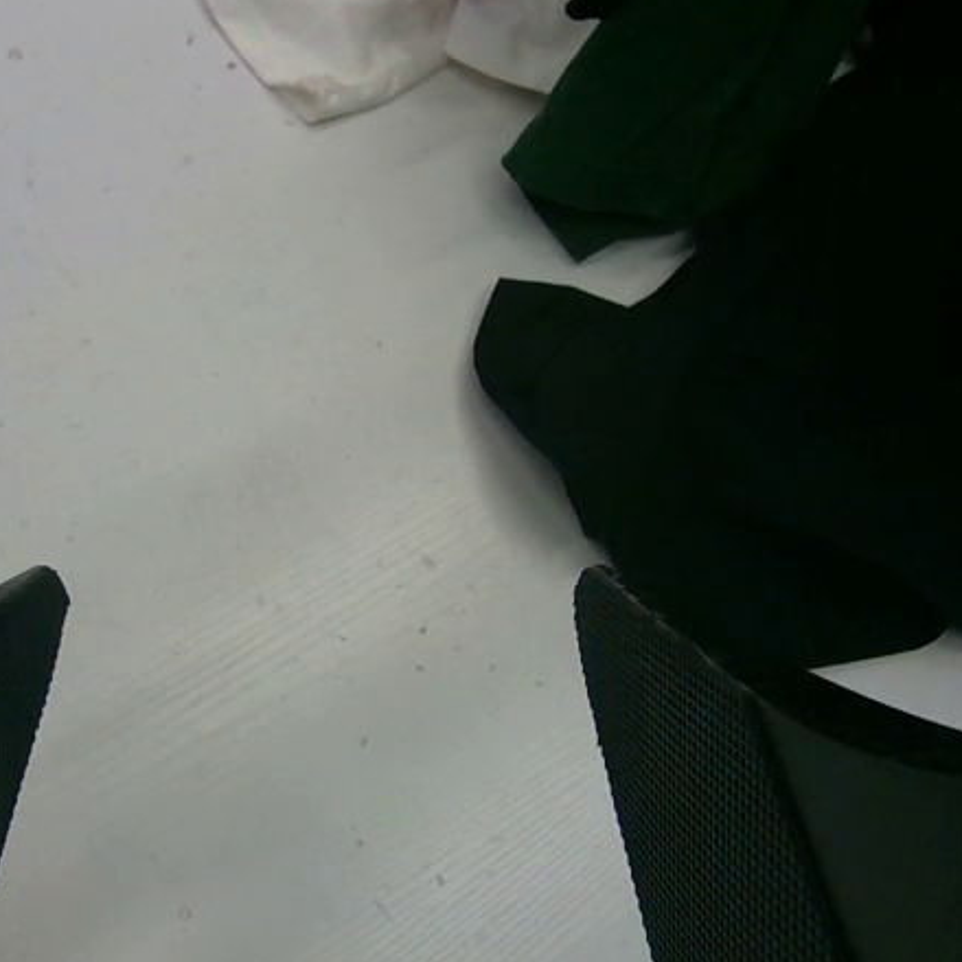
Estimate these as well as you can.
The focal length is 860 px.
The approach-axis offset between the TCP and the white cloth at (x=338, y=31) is 41 cm.
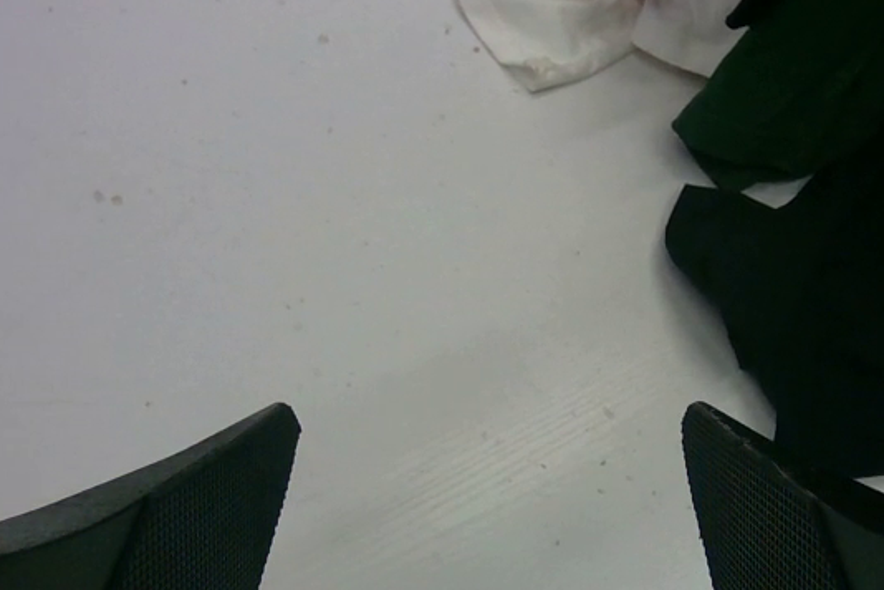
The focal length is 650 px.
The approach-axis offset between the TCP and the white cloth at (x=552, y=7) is 42 cm.
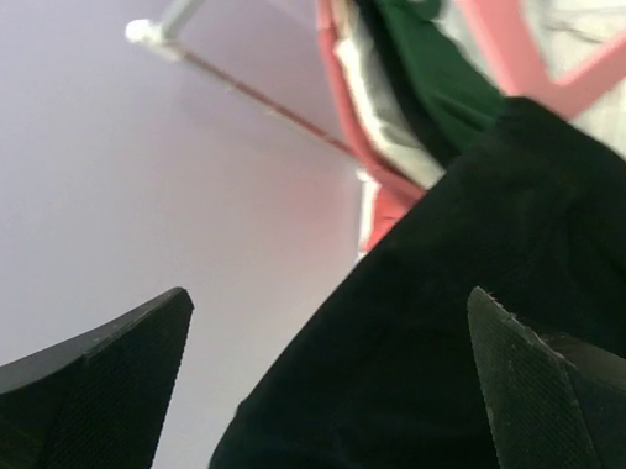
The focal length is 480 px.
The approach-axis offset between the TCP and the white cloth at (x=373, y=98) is 30 cm.
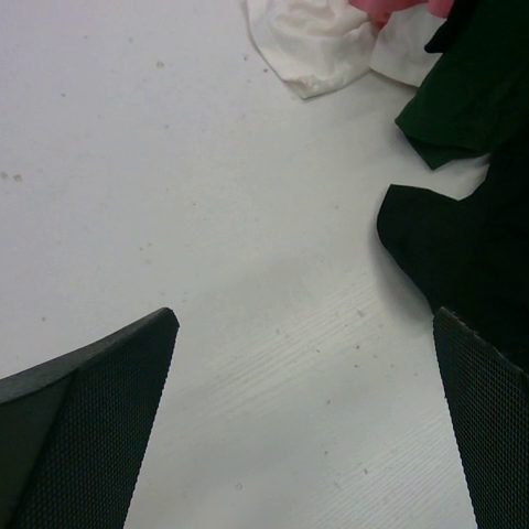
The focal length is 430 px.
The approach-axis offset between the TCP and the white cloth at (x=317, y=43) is 42 cm.
